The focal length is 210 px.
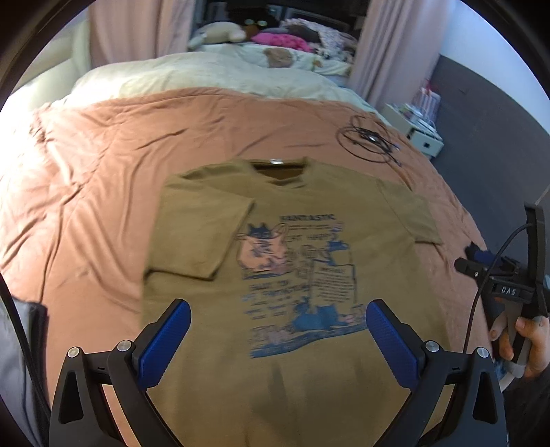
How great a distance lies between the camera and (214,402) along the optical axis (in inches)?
7.66

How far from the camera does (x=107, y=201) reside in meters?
0.347

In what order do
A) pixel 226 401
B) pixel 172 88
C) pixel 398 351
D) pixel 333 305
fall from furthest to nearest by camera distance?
1. pixel 172 88
2. pixel 333 305
3. pixel 226 401
4. pixel 398 351

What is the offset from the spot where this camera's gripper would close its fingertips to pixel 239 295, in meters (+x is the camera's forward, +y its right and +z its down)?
(0.156, -0.052, 0.047)

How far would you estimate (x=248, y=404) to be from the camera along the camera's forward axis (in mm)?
200

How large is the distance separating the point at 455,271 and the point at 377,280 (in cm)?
27.7

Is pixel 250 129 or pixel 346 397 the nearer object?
pixel 346 397

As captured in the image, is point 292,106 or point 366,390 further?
point 292,106

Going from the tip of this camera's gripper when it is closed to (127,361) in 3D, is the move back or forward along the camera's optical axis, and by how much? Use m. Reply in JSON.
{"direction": "back", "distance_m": 0.076}

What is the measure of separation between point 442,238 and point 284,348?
0.500 m

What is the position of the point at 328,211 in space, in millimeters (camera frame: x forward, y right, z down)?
(415, 106, -53)

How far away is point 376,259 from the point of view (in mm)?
359

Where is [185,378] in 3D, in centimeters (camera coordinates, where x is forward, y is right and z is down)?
(20.6, -11.6, 17.9)

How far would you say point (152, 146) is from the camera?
1.538 ft

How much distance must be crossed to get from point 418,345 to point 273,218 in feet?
1.090

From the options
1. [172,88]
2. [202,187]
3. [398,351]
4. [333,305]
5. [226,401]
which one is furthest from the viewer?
[172,88]

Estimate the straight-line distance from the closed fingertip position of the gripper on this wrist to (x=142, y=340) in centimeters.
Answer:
8.5

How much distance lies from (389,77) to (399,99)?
0.209 meters

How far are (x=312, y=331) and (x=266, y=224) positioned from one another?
0.197 m

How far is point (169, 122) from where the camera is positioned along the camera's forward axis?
0.532m

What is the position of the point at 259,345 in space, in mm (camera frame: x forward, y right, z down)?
(250, -22, 141)

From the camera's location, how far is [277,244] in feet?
1.140

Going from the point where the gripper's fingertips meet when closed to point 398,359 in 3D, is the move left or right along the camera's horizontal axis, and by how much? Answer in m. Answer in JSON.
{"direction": "right", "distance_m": 0.051}

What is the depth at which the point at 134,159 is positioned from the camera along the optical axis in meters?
0.431

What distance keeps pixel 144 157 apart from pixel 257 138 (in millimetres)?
312

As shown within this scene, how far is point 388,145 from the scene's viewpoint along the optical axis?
2.162 ft
